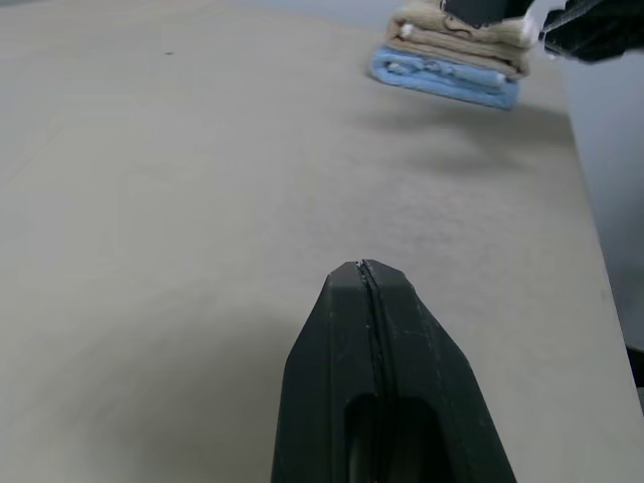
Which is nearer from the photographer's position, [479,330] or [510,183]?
[479,330]

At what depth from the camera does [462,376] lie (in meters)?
0.062

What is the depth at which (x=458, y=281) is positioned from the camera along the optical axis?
0.690 feet

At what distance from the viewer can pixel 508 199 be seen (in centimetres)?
27.6

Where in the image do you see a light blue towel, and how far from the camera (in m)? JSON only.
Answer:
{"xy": [448, 79], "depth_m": 0.432}

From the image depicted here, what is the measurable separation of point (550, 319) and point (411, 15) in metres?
0.367

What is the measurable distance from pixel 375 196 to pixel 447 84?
24.7cm

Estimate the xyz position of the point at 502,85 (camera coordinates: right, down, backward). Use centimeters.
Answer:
(19.2, -16.8, -41.6)

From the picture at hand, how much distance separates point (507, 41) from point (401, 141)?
187 millimetres

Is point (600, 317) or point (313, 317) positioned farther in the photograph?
point (600, 317)

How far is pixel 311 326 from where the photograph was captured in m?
0.074

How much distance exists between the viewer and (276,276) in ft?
0.661

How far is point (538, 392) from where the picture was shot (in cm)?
16.5

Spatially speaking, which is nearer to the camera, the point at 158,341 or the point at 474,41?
the point at 158,341

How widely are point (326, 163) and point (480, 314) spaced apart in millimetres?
154

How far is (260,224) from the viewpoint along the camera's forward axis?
0.232 meters

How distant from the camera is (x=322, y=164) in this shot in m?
0.290

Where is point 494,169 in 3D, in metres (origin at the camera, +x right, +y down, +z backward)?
(0.135, -0.058, -0.307)
